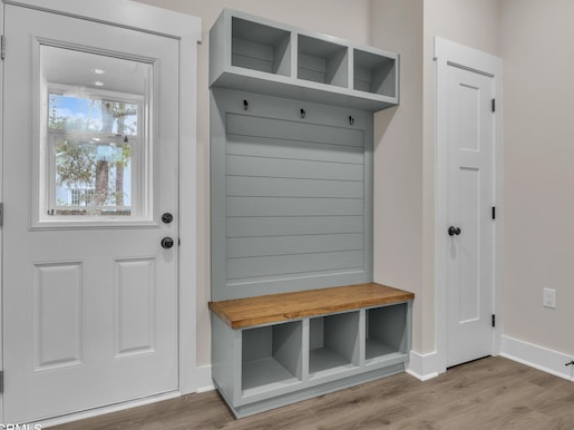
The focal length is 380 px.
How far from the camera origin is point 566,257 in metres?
2.40

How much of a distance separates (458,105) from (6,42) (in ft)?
8.64

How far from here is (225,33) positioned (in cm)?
203

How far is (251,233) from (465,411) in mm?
1568

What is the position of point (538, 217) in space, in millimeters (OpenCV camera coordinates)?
(1740, 19, 2540)

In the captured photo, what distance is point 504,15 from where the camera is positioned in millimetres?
2749

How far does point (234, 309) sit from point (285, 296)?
0.40 m

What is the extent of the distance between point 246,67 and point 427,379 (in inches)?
90.2

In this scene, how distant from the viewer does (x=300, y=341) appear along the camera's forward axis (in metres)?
2.12

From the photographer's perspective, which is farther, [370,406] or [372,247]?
[372,247]

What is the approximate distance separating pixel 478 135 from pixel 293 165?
4.51 feet

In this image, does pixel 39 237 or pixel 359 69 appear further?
pixel 359 69

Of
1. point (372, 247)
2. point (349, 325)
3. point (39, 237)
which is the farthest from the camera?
point (372, 247)

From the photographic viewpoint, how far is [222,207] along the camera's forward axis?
2277mm

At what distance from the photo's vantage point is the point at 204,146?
2243 mm

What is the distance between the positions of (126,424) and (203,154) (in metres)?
1.48

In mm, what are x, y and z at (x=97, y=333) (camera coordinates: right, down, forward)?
(-995, 624, 2012)

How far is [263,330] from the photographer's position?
8.11ft

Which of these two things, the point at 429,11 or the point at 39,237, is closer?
the point at 39,237

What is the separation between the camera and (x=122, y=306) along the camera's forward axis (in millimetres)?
2071

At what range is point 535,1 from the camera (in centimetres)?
255

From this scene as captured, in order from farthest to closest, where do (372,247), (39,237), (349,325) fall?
(372,247), (349,325), (39,237)

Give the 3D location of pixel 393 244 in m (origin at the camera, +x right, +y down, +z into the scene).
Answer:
(0.76, 0.21, 2.63)
